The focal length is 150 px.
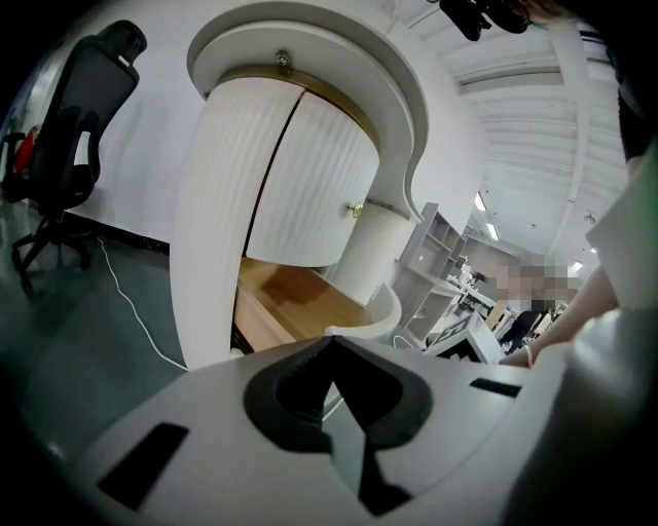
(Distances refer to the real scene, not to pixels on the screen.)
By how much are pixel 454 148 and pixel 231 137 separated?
1898mm

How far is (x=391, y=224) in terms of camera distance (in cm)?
76.6

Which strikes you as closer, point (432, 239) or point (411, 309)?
point (411, 309)

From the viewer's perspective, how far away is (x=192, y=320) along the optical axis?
0.182 metres

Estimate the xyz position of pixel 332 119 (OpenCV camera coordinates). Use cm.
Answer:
(0.4, -17.5, 14.8)

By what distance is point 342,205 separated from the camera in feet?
0.742

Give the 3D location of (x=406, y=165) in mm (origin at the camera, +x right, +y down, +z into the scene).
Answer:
(165, -209, 278)

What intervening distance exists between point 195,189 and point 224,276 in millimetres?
115

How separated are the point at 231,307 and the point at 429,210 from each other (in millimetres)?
1484

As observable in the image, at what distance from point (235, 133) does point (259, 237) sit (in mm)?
126

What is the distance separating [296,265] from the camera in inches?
8.77

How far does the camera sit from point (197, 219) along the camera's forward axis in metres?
0.143

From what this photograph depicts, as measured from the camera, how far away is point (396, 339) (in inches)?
36.02

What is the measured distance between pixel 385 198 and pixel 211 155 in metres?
0.690

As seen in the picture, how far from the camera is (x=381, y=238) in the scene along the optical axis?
79.3cm

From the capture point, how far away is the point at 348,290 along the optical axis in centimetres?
89.0

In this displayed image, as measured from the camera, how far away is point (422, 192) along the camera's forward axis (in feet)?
3.706

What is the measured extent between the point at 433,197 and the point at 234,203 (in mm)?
1578

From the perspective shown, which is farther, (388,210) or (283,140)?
(388,210)

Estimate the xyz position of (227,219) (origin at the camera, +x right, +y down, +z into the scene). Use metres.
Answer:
(-0.119, -0.053, 0.160)

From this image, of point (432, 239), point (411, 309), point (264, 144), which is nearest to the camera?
point (264, 144)

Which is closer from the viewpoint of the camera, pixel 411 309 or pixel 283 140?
pixel 283 140

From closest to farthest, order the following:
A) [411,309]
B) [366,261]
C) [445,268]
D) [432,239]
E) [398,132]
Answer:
[398,132]
[366,261]
[411,309]
[432,239]
[445,268]
